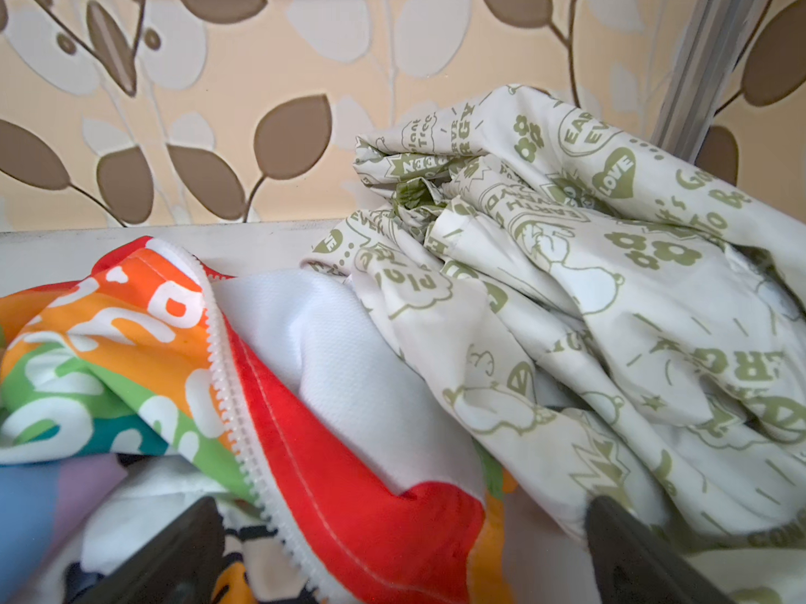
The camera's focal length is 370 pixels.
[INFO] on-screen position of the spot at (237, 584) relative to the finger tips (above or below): below
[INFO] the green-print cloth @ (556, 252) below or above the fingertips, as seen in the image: above
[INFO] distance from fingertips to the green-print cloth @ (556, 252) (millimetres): 118
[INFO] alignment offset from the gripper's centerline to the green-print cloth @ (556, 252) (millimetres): 68 right and 35 up
